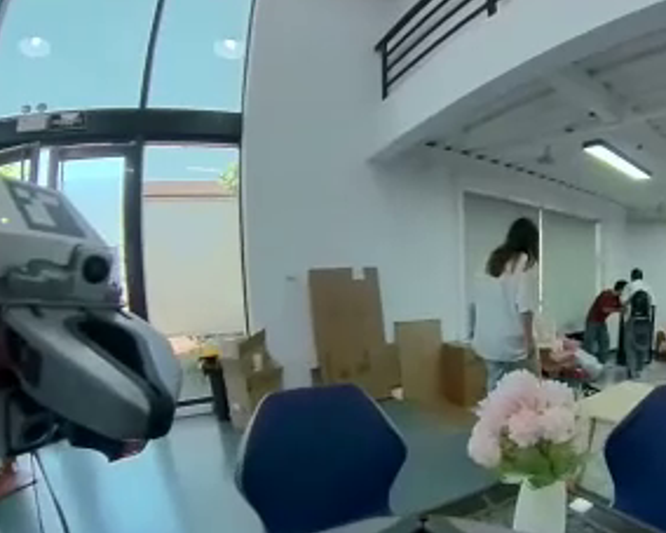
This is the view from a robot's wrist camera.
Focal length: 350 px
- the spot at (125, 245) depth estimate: 324cm.
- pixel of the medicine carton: Not in frame.
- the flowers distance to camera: 33cm.
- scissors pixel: No scissors in this image.
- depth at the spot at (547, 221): 486cm.
